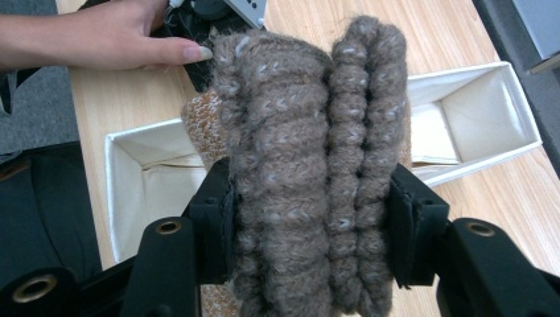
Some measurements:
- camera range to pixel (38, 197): 13.1 in
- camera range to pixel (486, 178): 15.4 in
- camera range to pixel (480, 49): 17.8 in
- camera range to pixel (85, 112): 12.0 in
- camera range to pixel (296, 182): 2.8 in
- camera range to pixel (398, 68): 3.1 in
